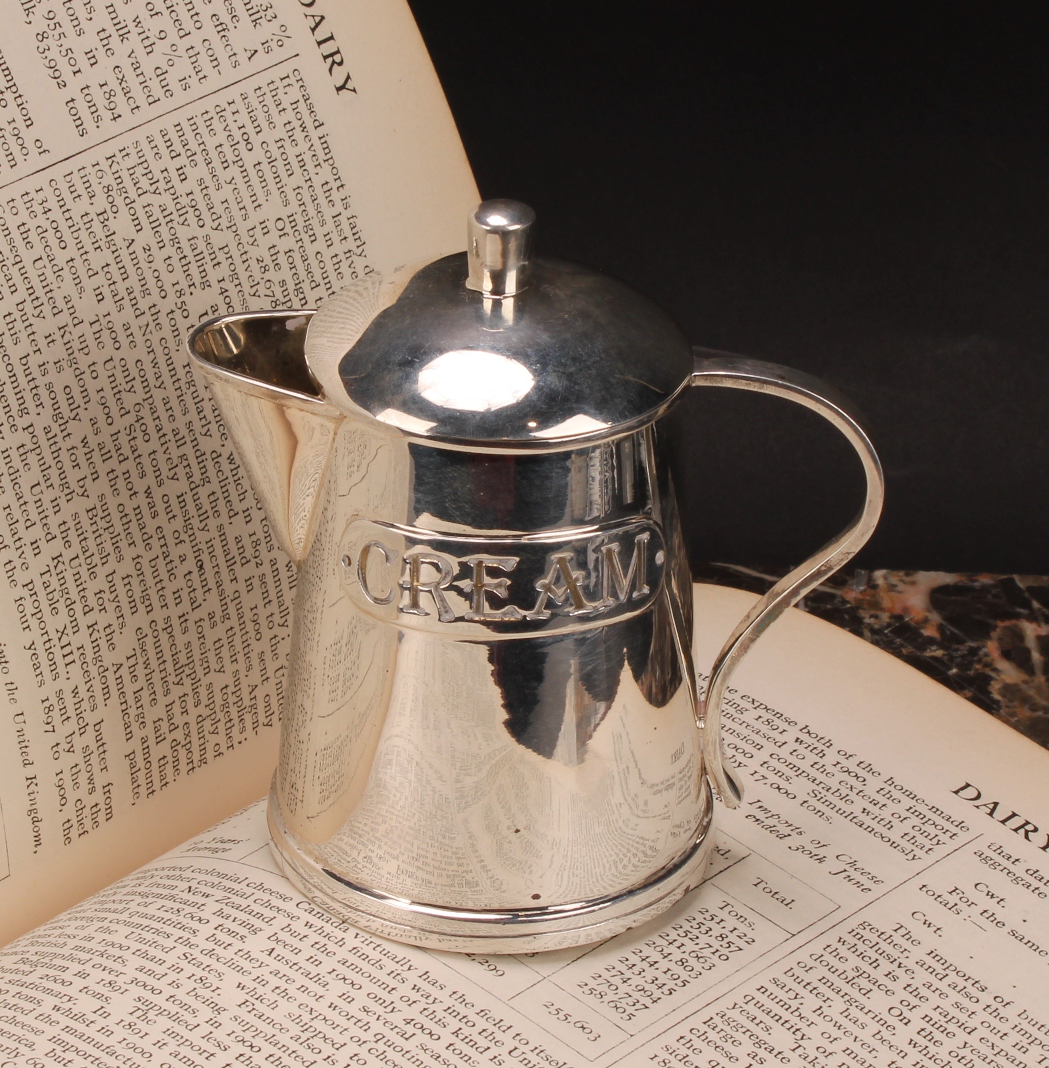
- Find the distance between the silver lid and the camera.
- About 27.5 centimetres.
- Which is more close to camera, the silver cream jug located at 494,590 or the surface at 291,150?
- The silver cream jug located at 494,590.
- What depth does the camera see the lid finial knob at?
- About 27.8 centimetres.
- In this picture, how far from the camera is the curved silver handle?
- About 30.1 centimetres.
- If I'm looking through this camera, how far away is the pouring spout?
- About 29.3 centimetres.
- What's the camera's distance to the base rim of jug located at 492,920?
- About 30.2 centimetres.
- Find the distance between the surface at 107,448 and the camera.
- About 33.0 centimetres.
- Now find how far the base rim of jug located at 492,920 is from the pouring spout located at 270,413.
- About 7.9 centimetres.
